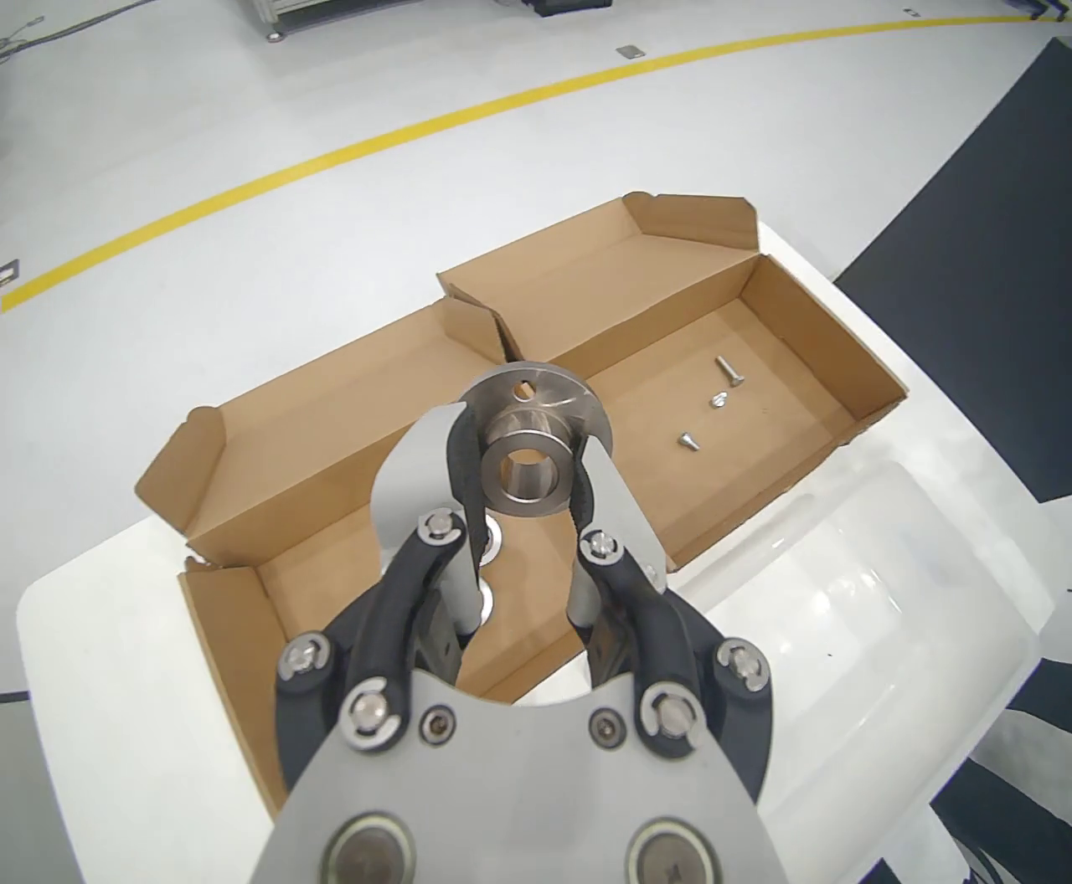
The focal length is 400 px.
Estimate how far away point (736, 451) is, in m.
0.420
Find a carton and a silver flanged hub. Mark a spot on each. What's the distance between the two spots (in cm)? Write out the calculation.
Carton: pixel (638, 290), depth: about 43.9 cm
Silver flanged hub: pixel (533, 413), depth: about 13.9 cm
Difference in the image plane: about 20.5 cm
Depth difference = 43.9 - 13.9 = 30.0 cm
Straight-line distance = sqrt(difference in the image plane^2 + depth difference^2) = sqrt(20.5^2 + 30.0^2) = 36.3 cm
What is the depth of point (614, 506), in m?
0.104
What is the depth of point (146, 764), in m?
0.306
